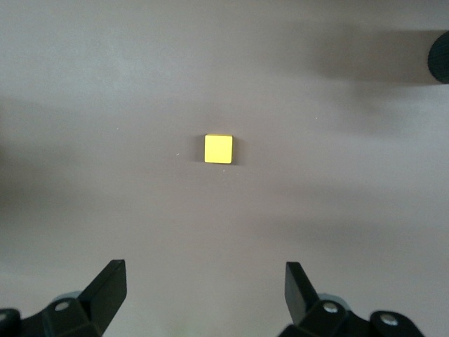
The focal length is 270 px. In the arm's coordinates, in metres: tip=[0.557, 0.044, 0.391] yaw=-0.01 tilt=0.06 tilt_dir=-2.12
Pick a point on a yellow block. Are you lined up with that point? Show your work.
Yellow block: pixel (217, 144)
Going straight down, the gripper lands at: (225, 166)
Offset right in the image ≈ -0.011 m
Offset up in the image ≈ 0.049 m
Image right, in the arm's axes = (cos(yaw), sin(yaw)) = (cos(-0.01), sin(-0.01)) = (1.000, -0.010)
Image up, in the arm's axes = (-sin(yaw), cos(yaw)) = (0.010, 1.000)
Move = offset right × image right + offset up × image up = -0.011 × (1.000, -0.010) + 0.049 × (0.010, 1.000) = (-0.011, 0.049) m
Goal = tip + move = (0.557, 0.044) + (-0.011, 0.049) = (0.546, 0.093) m
Length of the move = √((-0.011)² + 0.049²) = 0.050 m
Lined up (within 0.02 m)? 0.050 ≥ 0.02, so no
